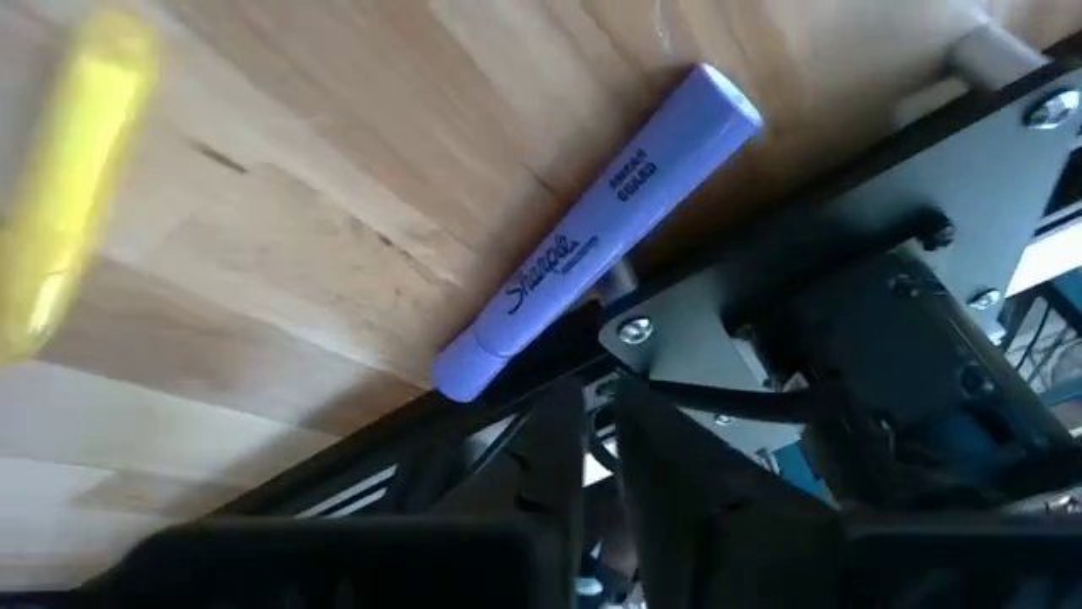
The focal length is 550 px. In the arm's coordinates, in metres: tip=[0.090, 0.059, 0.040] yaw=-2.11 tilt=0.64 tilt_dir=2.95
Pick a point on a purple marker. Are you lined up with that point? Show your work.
Purple marker: at (595, 229)
Where the gripper would land if it went straight down: (535, 199)
Offset right in the image: about 0.011 m
Offset up in the image: about 0.002 m
Image right, in the arm's axes = (cos(yaw), sin(yaw)) = (cos(-2.11), sin(-2.11)) = (-0.513, -0.858)
Image up, in the arm's axes = (-sin(yaw), cos(yaw)) = (0.858, -0.513)
Move = offset right * image right + offset up * image up = 0.011 * (-0.513, -0.858) + 0.002 * (0.858, -0.513) = (-0.004, -0.010) m
Goal = tip + move = (0.090, 0.059) + (-0.004, -0.010) = (0.086, 0.049) m
Distance to move = sqrt((-0.004)^2 + (-0.010)^2) = 0.011 m
Lined up (within 0.02 m)? 0.011 < 0.02, so yes
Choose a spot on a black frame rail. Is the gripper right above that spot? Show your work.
Black frame rail: at (844, 180)
Where the gripper would land if it went straight down: (535, 199)
Offset right in the image: about 0.075 m
Offset up in the image: about 0.007 m
Image right, in the arm's axes = (cos(yaw), sin(yaw)) = (cos(-2.11), sin(-2.11)) = (-0.513, -0.858)
Image up, in the arm's axes = (-sin(yaw), cos(yaw)) = (0.858, -0.513)
Move = offset right * image right + offset up * image up = 0.075 * (-0.513, -0.858) + 0.007 * (0.858, -0.513) = (-0.032, -0.068) m
Goal = tip + move = (0.090, 0.059) + (-0.032, -0.068) = (0.058, -0.009) m
Distance to move = sqrt((-0.032)^2 + (-0.068)^2) = 0.075 m
Lined up (within 0.02 m)? 0.075 >= 0.02, so no
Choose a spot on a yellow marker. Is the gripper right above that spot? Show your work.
Yellow marker: at (71, 178)
Where the gripper would land if it went straight down: (535, 199)
Offset right in the image: about -0.086 m
Offset up in the image: about 0.035 m
Image right, in the arm's axes = (cos(yaw), sin(yaw)) = (cos(-2.11), sin(-2.11)) = (-0.513, -0.858)
Image up, in the arm's axes = (-sin(yaw), cos(yaw)) = (0.858, -0.513)
Move = offset right * image right + offset up * image up = -0.086 * (-0.513, -0.858) + 0.035 * (0.858, -0.513) = (0.074, 0.056) m
Goal = tip + move = (0.090, 0.059) + (0.074, 0.056) = (0.164, 0.115) m
Distance to move = sqrt(0.074^2 + 0.056^2) = 0.093 m
Lined up (within 0.02 m)? 0.093 >= 0.02, so no
